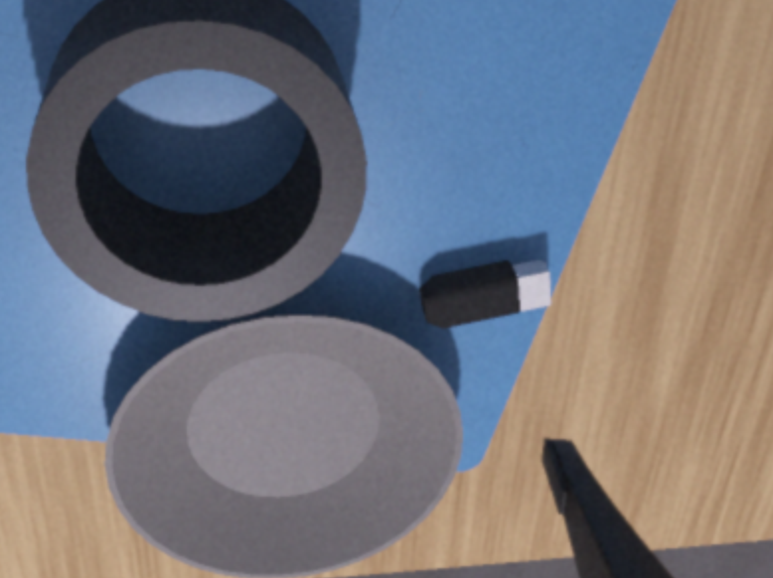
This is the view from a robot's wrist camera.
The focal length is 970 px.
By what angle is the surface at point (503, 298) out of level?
0 degrees
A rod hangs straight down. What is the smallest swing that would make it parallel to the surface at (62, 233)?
90 degrees
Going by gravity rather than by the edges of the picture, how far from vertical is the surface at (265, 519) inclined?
60 degrees
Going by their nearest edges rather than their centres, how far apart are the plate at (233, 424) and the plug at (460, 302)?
1.3 cm
